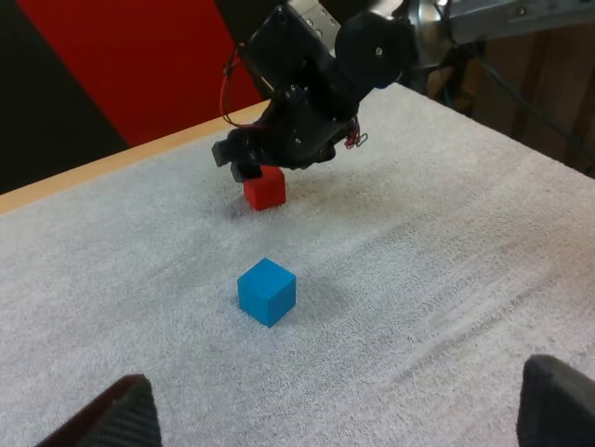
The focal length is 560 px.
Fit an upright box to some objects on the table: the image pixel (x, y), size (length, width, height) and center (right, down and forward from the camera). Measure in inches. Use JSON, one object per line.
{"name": "blue cube", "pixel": [267, 291], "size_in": [1.5, 1.5, 1.8], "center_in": [-1.1, 2.7, 20.6]}

